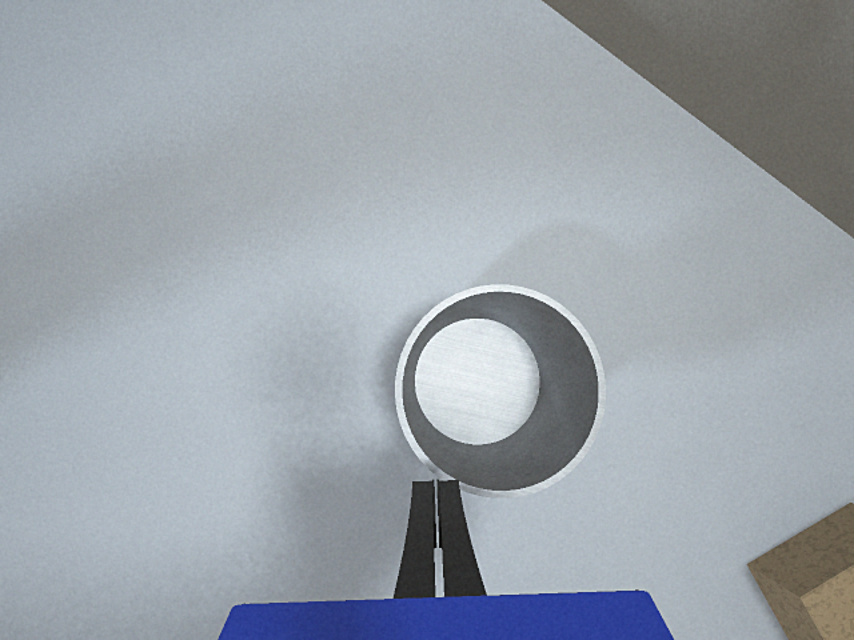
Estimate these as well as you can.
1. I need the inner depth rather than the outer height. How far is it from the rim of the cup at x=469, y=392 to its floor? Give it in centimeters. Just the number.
7.2
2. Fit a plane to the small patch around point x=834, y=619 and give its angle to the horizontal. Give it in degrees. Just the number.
0
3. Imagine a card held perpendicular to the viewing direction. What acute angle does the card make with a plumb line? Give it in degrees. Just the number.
85
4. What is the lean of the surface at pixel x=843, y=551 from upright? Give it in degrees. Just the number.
0
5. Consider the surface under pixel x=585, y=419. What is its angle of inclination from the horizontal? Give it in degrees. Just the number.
90
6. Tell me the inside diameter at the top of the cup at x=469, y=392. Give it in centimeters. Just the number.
8.6
